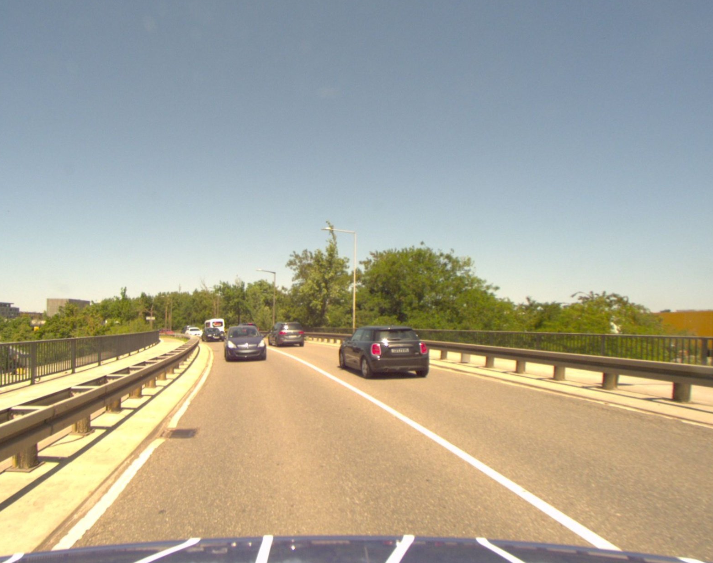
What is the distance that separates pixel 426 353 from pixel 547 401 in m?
2.63

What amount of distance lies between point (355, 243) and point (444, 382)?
75.2ft

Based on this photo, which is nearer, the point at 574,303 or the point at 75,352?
the point at 75,352

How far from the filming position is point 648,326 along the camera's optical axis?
4048 centimetres

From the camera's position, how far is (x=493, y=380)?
1137 cm

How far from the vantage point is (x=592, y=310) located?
133 ft

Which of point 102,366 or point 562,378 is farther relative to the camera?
point 102,366

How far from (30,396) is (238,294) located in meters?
50.0

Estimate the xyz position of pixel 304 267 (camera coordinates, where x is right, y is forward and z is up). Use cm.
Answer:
(-585, 4515, 147)

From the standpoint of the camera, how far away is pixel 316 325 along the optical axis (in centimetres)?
4163

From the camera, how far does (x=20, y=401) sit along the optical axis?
6.77 m

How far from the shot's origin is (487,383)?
11010mm

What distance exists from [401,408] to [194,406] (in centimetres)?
406

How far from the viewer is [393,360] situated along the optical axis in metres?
10.1

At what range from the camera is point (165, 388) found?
9243mm

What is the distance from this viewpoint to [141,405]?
7.06 metres

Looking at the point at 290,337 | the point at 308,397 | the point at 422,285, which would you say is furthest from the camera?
the point at 422,285

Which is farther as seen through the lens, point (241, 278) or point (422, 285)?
point (241, 278)

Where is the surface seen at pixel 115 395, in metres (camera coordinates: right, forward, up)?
(-3.32, 5.12, -1.55)

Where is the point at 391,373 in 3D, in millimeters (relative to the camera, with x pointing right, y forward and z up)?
(745, 9978, -2158)

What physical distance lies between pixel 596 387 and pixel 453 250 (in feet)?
91.0

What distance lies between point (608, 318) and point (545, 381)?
32.0 m

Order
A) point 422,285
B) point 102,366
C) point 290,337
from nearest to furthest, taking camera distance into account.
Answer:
point 102,366
point 290,337
point 422,285
